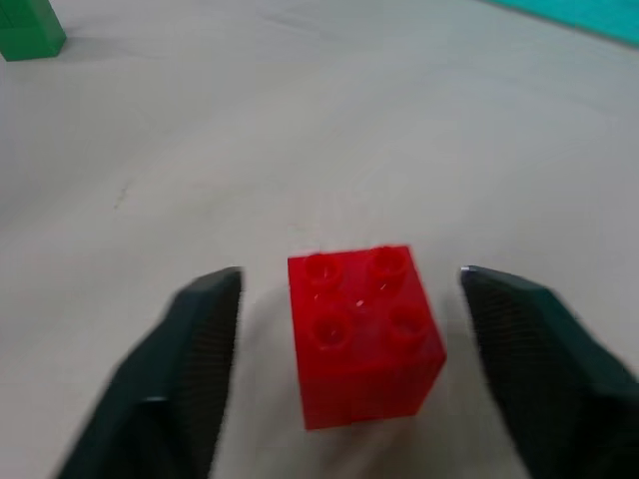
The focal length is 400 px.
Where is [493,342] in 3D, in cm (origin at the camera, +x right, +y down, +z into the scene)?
(4.2, 2.4, 9.0)

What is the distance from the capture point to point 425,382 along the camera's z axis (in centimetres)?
9.0

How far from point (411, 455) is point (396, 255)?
0.168 ft

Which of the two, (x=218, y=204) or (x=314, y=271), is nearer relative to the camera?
(x=314, y=271)

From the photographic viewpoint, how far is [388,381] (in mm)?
87

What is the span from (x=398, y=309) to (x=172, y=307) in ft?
0.15

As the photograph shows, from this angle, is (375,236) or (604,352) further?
(375,236)

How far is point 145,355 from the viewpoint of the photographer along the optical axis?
63 millimetres

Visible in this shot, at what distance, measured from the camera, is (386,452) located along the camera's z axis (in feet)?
0.32

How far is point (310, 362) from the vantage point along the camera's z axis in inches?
3.15

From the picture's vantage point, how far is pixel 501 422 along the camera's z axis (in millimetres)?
99

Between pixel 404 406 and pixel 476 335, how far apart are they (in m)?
0.03

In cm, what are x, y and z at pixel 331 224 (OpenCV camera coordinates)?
(0.7, -0.6, 15.4)

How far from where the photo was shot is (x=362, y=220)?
15.5 centimetres

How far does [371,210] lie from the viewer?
0.16m

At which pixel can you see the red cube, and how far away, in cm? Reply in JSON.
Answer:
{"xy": [365, 332], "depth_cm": 8.3}
